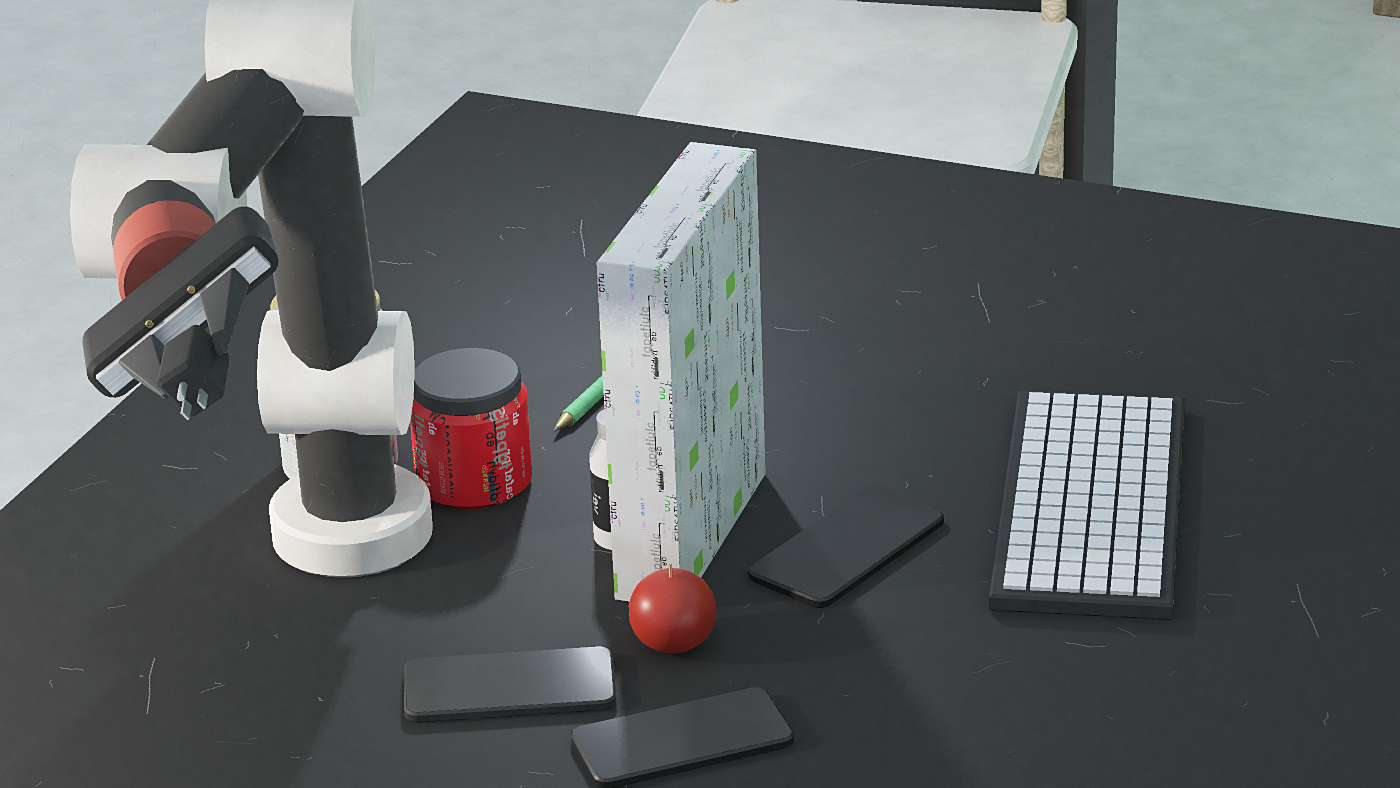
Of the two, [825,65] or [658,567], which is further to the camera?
[825,65]

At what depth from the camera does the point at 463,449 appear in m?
2.603

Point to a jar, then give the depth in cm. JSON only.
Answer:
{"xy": [471, 428], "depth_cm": 259.5}

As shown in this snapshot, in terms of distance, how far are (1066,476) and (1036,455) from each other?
34 mm

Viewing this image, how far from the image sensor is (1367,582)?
2.505 meters

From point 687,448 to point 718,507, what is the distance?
4.11 inches

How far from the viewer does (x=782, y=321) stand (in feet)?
9.452

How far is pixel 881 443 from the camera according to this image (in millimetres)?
2701

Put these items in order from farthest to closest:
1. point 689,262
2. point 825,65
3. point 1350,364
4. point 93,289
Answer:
point 93,289
point 825,65
point 1350,364
point 689,262

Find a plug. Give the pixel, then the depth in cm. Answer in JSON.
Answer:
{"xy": [193, 371], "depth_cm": 206.8}

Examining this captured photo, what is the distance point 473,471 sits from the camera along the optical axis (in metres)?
2.613

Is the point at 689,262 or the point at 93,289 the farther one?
the point at 93,289

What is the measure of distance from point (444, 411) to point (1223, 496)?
1.928ft

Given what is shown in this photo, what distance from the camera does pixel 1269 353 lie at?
280.6 cm

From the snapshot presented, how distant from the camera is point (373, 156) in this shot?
477.2 centimetres

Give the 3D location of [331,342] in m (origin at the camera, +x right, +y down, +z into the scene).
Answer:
(-0.262, -0.037, 2.476)

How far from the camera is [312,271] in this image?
2.437 m

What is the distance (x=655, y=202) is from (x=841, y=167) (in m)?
0.694

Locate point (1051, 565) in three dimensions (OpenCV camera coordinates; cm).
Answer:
(25.3, 12.4, 250.8)
